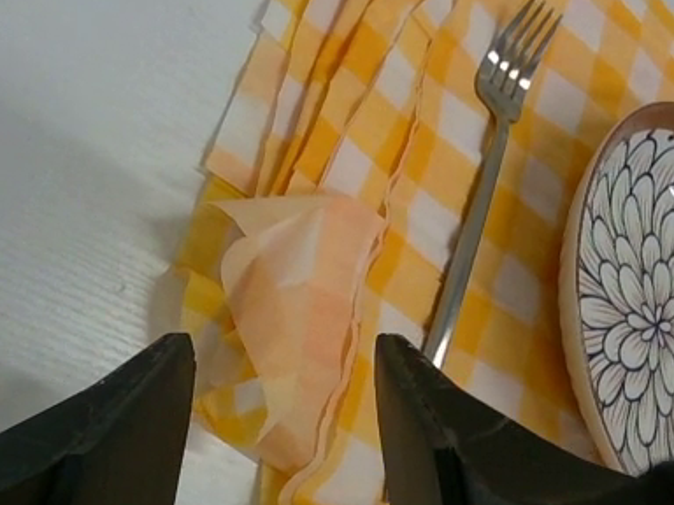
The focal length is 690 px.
(1) Roughly how far is the point at [74, 332] from the point at [79, 467] in the actual scene?
A: 12.0 cm
B: 22.8 cm
C: 43.0 cm
Solution: A
(2) Tell me how far into the scene the point at [269, 462] sits, measured from the camera.
A: 41.6 cm
B: 20.4 cm
Solution: B
(3) Which object lies further away from the lens, the point at [664, 14] or the point at [79, 467]?
A: the point at [79, 467]
B: the point at [664, 14]
Solution: B
(4) distance the point at [269, 462] and the point at [295, 81]
A: 13.1 cm
B: 7.4 cm
C: 23.4 cm
Solution: A
